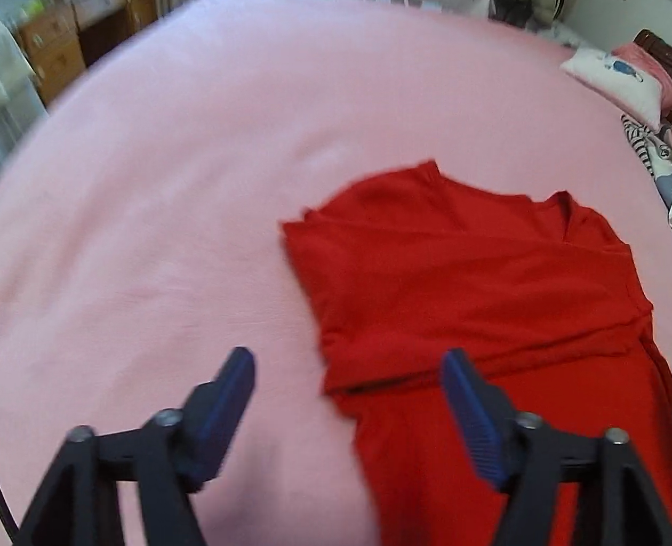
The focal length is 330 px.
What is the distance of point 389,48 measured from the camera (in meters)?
0.537

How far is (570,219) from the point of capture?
0.317 m

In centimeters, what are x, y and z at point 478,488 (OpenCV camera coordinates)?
(9.3, 14.4, 17.1)

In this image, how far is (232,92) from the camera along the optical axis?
383 millimetres

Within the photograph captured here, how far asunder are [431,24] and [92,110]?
86.8 cm

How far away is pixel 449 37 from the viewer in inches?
26.27

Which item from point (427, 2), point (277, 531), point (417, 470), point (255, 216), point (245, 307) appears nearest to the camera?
point (277, 531)

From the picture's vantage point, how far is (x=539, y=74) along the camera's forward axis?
63.9 centimetres

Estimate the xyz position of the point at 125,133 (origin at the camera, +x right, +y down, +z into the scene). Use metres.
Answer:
(-0.260, -0.170, 0.317)

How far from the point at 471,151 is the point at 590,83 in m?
0.879

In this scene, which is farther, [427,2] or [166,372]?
[427,2]

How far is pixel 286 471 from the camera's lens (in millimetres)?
172

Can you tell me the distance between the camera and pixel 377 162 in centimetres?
33.2

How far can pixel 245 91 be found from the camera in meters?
0.388

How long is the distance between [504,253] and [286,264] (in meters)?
0.196

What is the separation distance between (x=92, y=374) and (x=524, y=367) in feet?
1.059

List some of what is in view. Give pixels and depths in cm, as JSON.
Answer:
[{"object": "pink bed", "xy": [160, 227], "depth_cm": 25.6}, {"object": "red shirt", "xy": [480, 291], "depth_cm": 25.4}]

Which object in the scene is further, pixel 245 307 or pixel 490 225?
pixel 490 225
